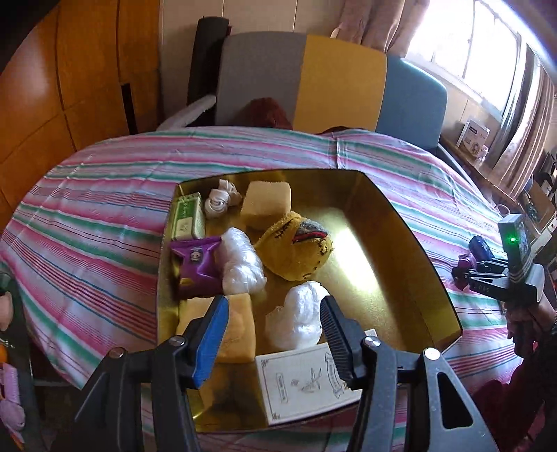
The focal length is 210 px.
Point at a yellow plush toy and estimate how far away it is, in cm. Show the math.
Position in the image: (296, 245)
Opposite edges: (271, 270), (319, 223)
Size in the image = √((319 - 271)² + (270 - 223)²) = 67 px
Real size ≈ 6.7 cm
Depth = focal length · real size / size in the image = 210 · 6.7 / 67 = 21.0 cm
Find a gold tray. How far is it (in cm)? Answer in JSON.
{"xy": [383, 281], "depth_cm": 24.1}
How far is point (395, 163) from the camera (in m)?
0.430
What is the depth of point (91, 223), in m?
0.266
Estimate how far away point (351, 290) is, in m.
0.233
